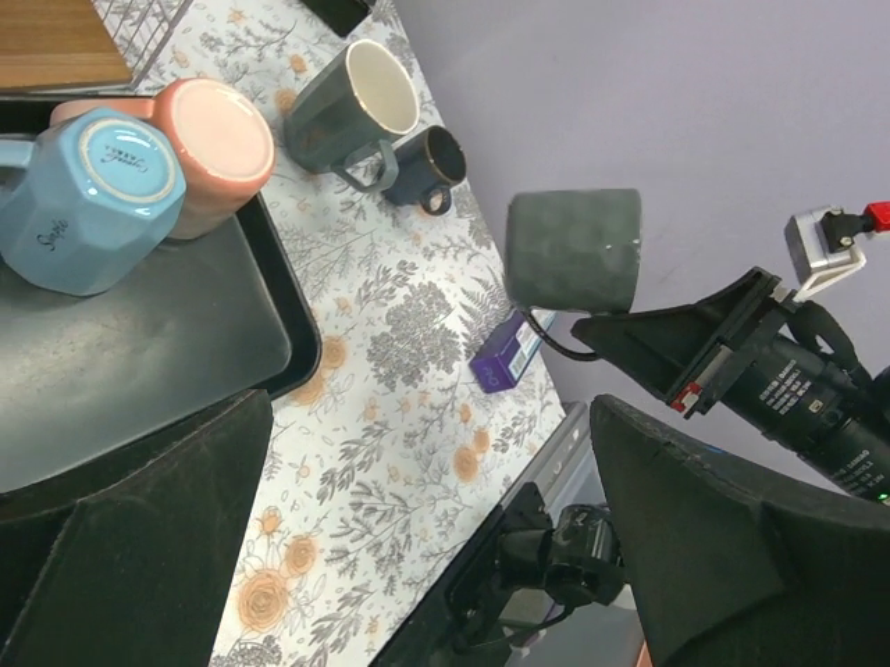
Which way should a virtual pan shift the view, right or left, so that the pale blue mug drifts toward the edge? Right
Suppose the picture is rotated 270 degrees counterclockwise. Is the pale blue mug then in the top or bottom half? Top
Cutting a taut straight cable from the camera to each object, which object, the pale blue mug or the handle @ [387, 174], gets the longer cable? The handle
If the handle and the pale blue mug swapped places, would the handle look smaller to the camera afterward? No
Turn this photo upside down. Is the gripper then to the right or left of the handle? Left
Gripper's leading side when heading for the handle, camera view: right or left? Left
